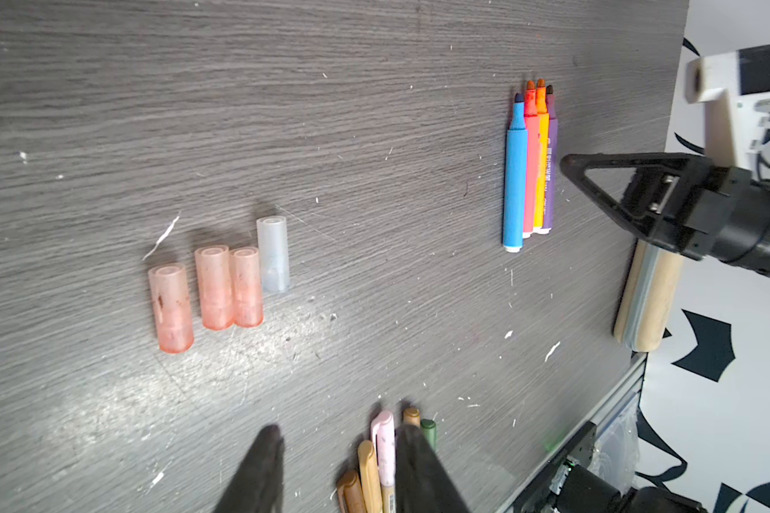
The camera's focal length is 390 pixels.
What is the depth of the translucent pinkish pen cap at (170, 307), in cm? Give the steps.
Physical size ~ 3.9 cm
Endpoints: (165, 264), (177, 352)
Apparent size = sqrt((177 - 165)**2 + (352 - 264)**2) = 89 px
Depth = focal length * physical size / apparent size = 390 * 3.9 / 89 = 17.1 cm
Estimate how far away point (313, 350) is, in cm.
24.2
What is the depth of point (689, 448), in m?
0.669
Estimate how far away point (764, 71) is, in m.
0.275
